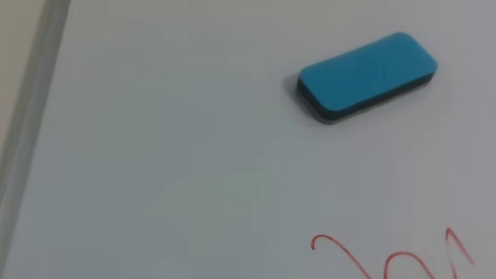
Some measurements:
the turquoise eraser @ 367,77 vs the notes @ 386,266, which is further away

The turquoise eraser

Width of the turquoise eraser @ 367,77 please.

Approx. 5.1 cm

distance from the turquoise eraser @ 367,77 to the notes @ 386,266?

Approx. 15.9 cm

